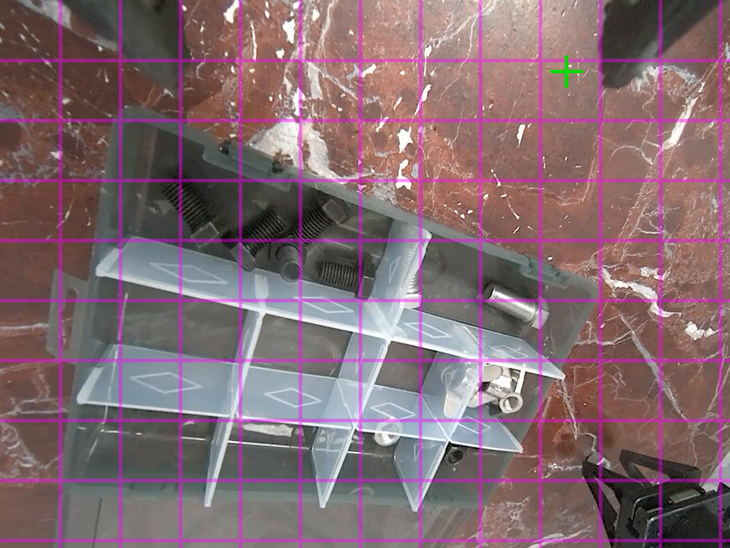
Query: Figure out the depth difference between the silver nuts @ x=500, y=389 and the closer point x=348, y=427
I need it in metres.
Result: 0.050 metres
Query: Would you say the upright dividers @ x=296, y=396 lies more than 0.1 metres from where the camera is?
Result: yes
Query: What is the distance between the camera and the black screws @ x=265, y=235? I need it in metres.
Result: 0.249 metres
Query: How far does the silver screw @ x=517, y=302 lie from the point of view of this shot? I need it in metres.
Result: 0.307 metres
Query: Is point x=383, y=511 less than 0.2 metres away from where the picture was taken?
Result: no
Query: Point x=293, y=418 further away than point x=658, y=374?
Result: no
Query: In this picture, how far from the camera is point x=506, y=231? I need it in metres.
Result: 0.304 metres
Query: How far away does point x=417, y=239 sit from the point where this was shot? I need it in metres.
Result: 0.238 metres
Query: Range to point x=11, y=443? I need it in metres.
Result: 0.269 metres
